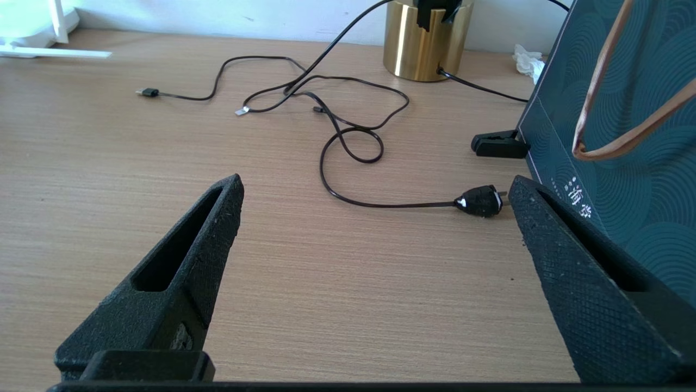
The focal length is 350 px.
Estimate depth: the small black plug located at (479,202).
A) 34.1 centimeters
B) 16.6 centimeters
A)
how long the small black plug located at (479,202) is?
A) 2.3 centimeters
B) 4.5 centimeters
B)
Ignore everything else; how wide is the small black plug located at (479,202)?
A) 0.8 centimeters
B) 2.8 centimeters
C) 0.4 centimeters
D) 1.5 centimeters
B)
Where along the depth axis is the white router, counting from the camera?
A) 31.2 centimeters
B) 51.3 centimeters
B)
